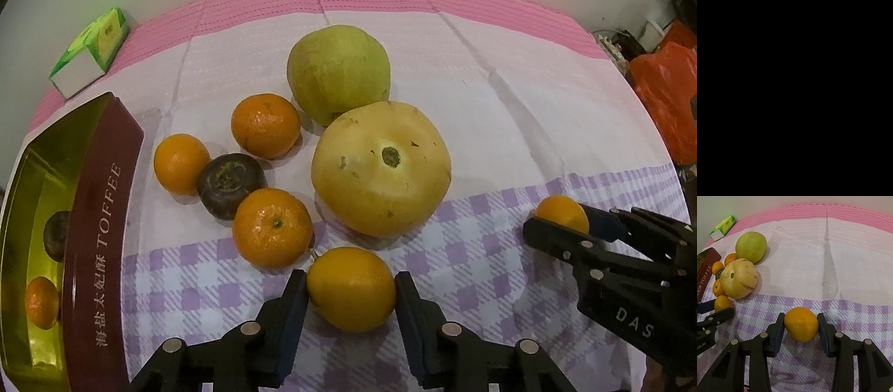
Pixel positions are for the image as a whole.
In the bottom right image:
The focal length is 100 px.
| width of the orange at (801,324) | 0.033 m. |
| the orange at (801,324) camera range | 0.094 m. |
